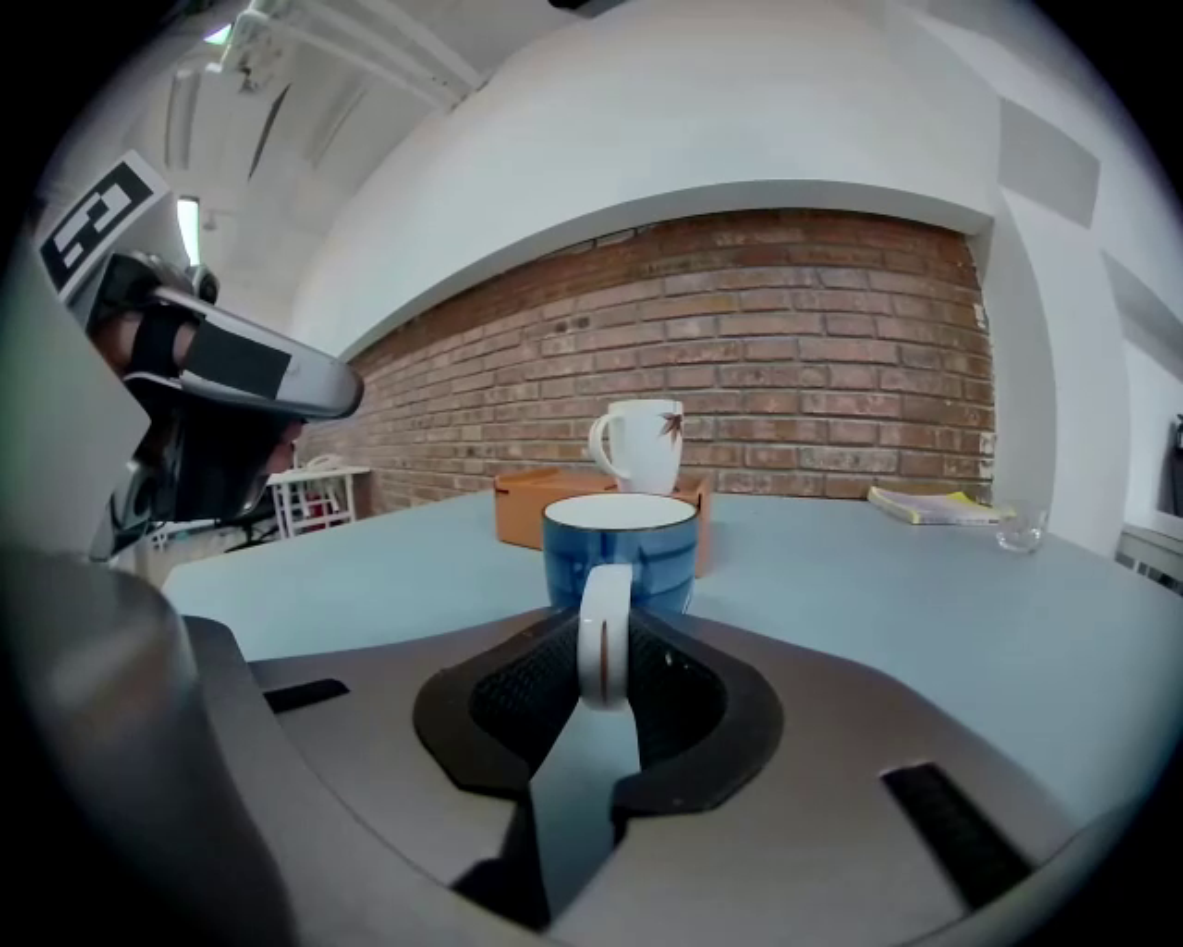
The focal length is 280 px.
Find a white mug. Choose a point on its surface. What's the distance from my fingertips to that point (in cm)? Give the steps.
Where the fingertips would meet: pixel (582, 602), depth ≈ 10.7 cm
White mug: pixel (646, 446), depth ≈ 25.2 cm
Forward = object depth - fingertip depth = 25.2 - 10.7 = 14.5 cm
Right of the fingertips ≈ 4.9 cm
Down from the fingertips ≈ -7.6 cm
Total distance = sqrt(forward^2 + right^2 + down^2) = sqrt(14.5^2 + 4.9^2 + (-7.6)^2) = 17.1 cm
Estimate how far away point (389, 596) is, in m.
0.200
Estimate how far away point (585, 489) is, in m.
0.296
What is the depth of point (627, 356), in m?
0.656
